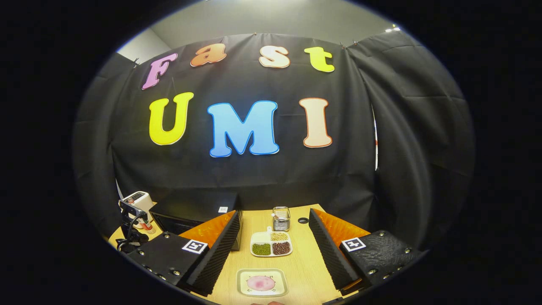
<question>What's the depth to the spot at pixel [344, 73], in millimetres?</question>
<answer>Roughly 635 millimetres.</answer>
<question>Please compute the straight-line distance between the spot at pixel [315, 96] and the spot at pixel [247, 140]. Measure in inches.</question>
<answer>Somewhere around 17.8 inches.</answer>
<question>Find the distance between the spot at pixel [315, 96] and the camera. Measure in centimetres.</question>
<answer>Roughly 64.2 centimetres.</answer>
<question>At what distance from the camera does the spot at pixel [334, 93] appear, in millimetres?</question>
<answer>Maybe 650 millimetres.</answer>
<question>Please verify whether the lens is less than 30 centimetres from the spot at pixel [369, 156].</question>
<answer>No</answer>
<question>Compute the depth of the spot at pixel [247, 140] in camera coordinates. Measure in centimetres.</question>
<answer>About 62.7 centimetres from the camera.</answer>
